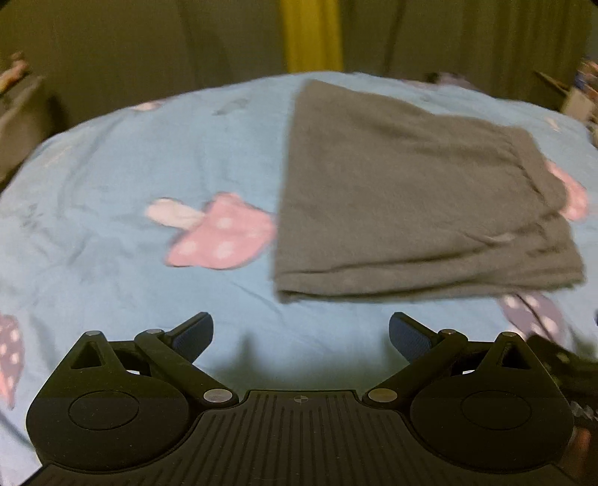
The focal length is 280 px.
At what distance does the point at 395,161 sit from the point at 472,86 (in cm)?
121.5

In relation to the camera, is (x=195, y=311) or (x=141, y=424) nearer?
(x=141, y=424)

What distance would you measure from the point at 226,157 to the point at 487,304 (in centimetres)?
35.1

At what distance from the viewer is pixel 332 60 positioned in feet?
3.042

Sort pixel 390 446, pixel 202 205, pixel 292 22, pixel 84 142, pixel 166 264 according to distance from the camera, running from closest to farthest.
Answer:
1. pixel 390 446
2. pixel 166 264
3. pixel 202 205
4. pixel 84 142
5. pixel 292 22

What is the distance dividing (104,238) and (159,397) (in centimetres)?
30.4

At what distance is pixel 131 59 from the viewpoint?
34.98 inches

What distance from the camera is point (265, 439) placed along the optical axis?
0.047 meters

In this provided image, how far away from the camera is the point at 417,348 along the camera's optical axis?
0.104 m

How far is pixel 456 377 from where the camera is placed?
0.060m

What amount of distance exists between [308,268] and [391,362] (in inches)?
3.77

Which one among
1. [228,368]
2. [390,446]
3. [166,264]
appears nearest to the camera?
[390,446]

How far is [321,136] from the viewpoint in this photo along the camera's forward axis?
233 mm

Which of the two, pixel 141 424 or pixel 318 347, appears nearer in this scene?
pixel 141 424

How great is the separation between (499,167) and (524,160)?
0.042 m

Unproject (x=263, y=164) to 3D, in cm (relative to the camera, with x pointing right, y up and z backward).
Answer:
(-4.9, 10.5, -34.3)

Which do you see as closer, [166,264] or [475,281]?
[475,281]

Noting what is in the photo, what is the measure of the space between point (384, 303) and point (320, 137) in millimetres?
152

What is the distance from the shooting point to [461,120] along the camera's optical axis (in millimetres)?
262

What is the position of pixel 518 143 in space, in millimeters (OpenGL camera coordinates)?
(252, 121, -237)

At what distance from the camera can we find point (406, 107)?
27.2 centimetres

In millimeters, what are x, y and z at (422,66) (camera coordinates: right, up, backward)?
(537, 807, -976)

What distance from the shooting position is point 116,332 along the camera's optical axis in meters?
0.213
